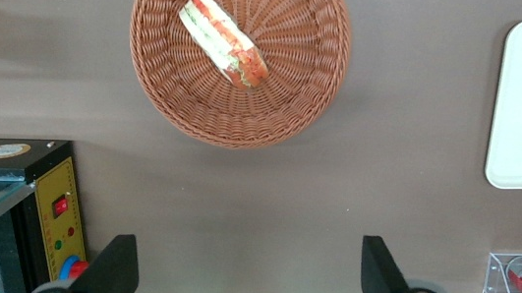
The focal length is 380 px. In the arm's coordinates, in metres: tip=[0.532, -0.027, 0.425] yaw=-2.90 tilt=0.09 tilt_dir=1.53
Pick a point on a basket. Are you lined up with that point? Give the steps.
Basket: at (299, 88)
Where the gripper would land: (277, 84)
Offset right in the image ≈ 0.032 m
Offset up in the image ≈ -0.006 m
Image right, in the arm's axes = (cos(yaw), sin(yaw)) = (cos(-2.90), sin(-2.90)) = (-0.971, -0.239)
Image up, in the arm's axes = (-sin(yaw), cos(yaw)) = (0.239, -0.971)
Move = offset right · image right + offset up · image up = 0.032 · (-0.971, -0.239) + (-0.006) · (0.239, -0.971) = (-0.033, -0.002) m
New position = tip + move = (0.532, -0.027) + (-0.033, -0.002) = (0.499, -0.029) m
Distance to move = √((-0.033)² + (-0.002)²) = 0.033 m
Lined up (within 0.02 m)? 0.033 ≥ 0.02, so no
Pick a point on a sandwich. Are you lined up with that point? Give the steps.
Sandwich: at (221, 36)
Where the gripper would land: (277, 84)
Offset right in the image ≈ -0.064 m
Offset up in the image ≈ 0.074 m
Image right, in the arm's axes = (cos(yaw), sin(yaw)) = (cos(-2.90), sin(-2.90)) = (-0.971, -0.239)
Image up, in the arm's axes = (-sin(yaw), cos(yaw)) = (0.239, -0.971)
Move = offset right · image right + offset up · image up = -0.064 · (-0.971, -0.239) + 0.074 · (0.239, -0.971) = (0.080, -0.057) m
New position = tip + move = (0.532, -0.027) + (0.080, -0.057) = (0.612, -0.084) m
Distance to move = √(0.080² + (-0.057)²) = 0.098 m
Lined up (within 0.02 m)? 0.098 ≥ 0.02, so no
